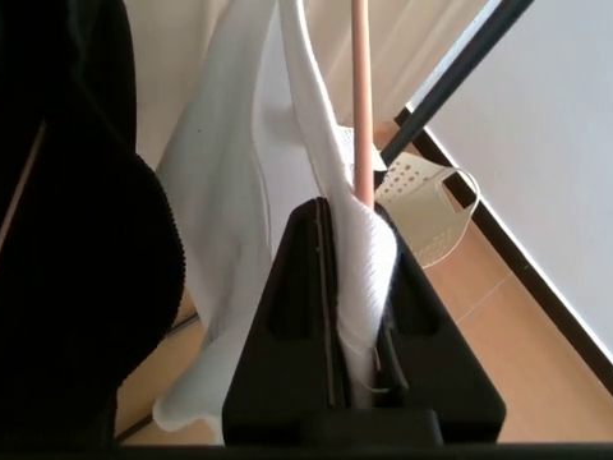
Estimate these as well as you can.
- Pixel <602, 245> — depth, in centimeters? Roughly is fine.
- ~125 centimeters.
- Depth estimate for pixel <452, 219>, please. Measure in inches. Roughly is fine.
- ~48 inches.
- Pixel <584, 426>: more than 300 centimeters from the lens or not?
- No.
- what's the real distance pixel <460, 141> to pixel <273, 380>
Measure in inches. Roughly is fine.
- ~61 inches.
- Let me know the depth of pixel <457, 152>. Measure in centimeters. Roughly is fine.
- ~152 centimeters.
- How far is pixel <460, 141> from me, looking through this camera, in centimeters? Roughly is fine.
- ~149 centimeters.
